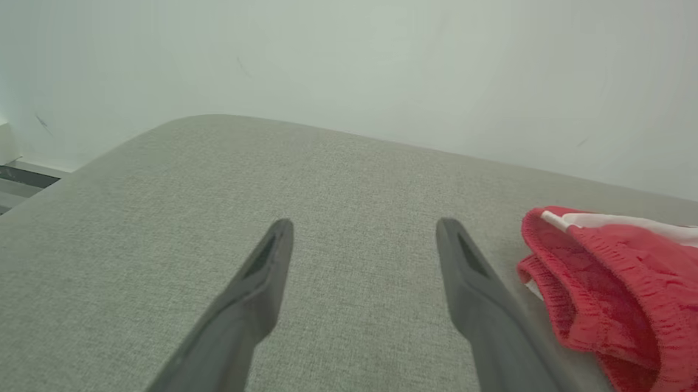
The depth of the garment at (662, 323) is 15.7 centimetres.
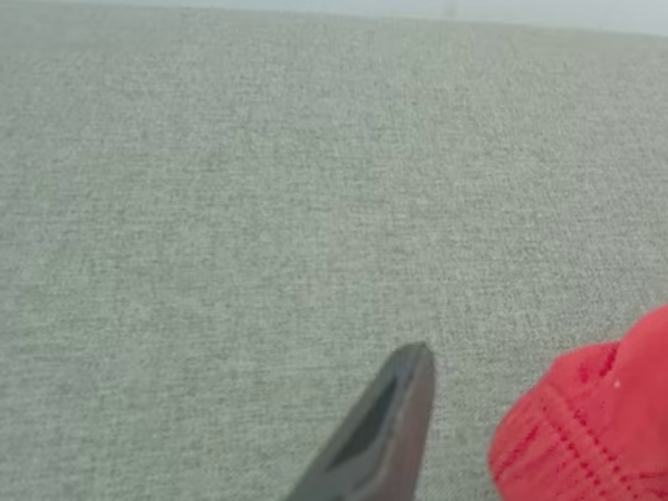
The depth of the spot at (554, 348) is 18.8 centimetres.
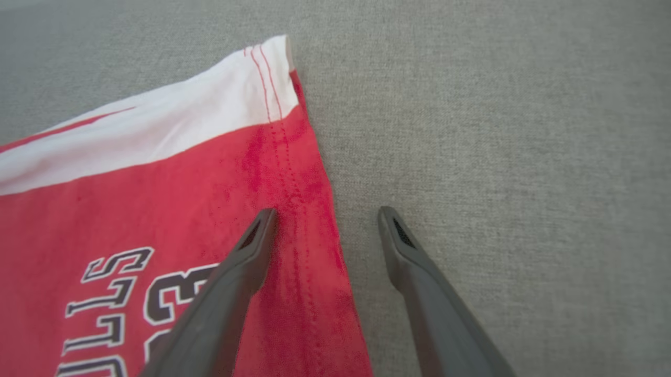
The depth of the spot at (58, 277) is 10.4 centimetres.
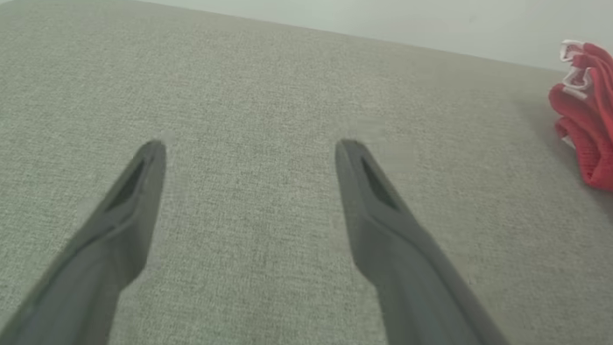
The depth of the spot at (546, 196) is 28.6 centimetres.
